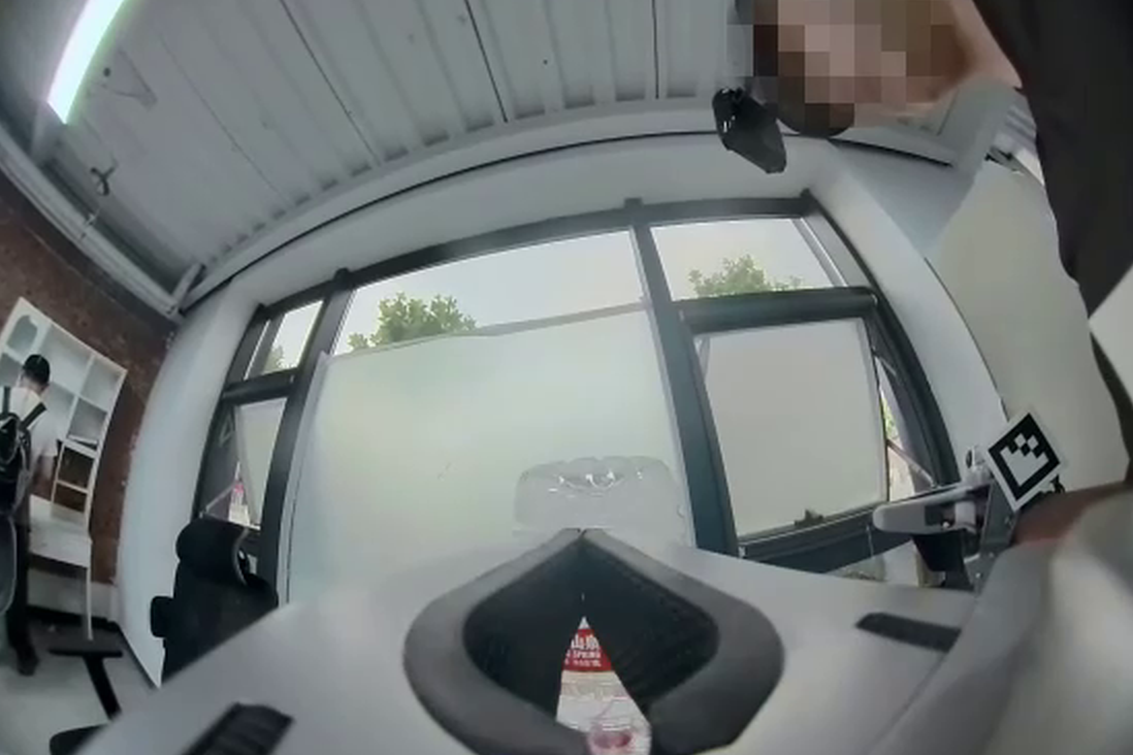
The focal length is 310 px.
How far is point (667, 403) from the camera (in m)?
0.983
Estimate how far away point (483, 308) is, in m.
1.332
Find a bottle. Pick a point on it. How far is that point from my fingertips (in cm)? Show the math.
Where the fingertips would meet: pixel (597, 523), depth ≈ 11.0 cm
Bottle: pixel (597, 485), depth ≈ 35.1 cm
Ahead = object depth - fingertip depth = 35.1 - 11.0 = 24.1 cm
Right of the fingertips ≈ 1.7 cm
Down from the fingertips ≈ 6.9 cm
Total distance = sqrt(ahead^2 + right^2 + down^2) = sqrt(24.1^2 + 1.7^2 + 6.9^2) = 25.1 cm
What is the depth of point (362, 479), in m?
1.052
